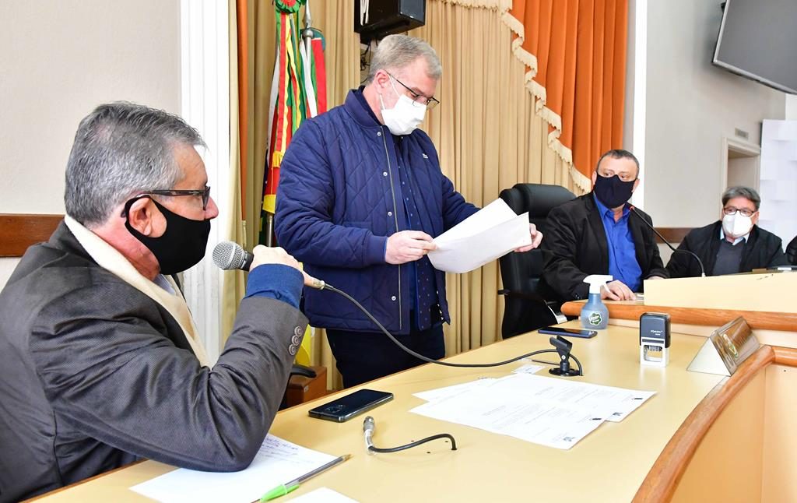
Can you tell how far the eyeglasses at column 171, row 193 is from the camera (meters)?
around 1.43 m
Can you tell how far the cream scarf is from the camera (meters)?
around 1.41 m
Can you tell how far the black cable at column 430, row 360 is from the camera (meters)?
around 1.79 m
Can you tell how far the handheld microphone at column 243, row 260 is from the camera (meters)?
around 1.53 m
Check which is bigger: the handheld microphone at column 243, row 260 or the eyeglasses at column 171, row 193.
the handheld microphone
